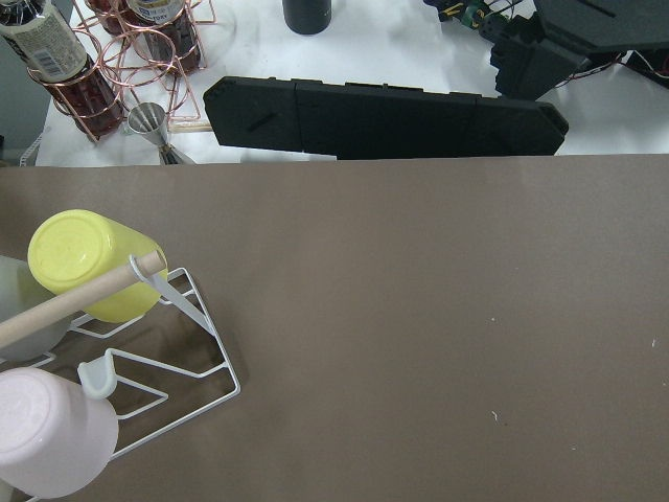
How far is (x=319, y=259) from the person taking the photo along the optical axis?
1.567 feet

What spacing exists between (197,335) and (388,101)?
297 millimetres

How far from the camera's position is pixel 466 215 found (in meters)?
0.493

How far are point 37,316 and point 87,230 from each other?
6.3 cm

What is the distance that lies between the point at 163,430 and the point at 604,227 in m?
0.459

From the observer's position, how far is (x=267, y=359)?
0.443m

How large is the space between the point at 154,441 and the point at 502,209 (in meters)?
0.394

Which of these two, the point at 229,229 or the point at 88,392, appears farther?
the point at 229,229

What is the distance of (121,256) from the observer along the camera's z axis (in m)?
0.324

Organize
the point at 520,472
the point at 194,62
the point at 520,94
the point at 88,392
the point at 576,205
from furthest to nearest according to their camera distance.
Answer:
the point at 194,62, the point at 520,94, the point at 576,205, the point at 520,472, the point at 88,392

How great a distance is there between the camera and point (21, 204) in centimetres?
50.1

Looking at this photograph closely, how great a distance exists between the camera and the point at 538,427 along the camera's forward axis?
0.421m

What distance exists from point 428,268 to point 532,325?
109 millimetres

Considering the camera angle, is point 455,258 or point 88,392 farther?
point 455,258

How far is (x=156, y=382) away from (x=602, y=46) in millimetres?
583

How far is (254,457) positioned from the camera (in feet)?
1.357

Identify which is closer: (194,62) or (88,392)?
(88,392)

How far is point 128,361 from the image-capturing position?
44.2 centimetres

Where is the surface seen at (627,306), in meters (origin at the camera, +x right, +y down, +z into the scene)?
(0.276, 0.050, 0.458)

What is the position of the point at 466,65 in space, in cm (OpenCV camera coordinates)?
(18.6, -26.6, 68.7)

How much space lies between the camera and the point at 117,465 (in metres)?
0.412

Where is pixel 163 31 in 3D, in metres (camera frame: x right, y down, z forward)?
(-0.209, -0.271, 0.592)

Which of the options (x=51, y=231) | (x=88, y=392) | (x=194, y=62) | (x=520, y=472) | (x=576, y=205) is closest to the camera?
(x=88, y=392)
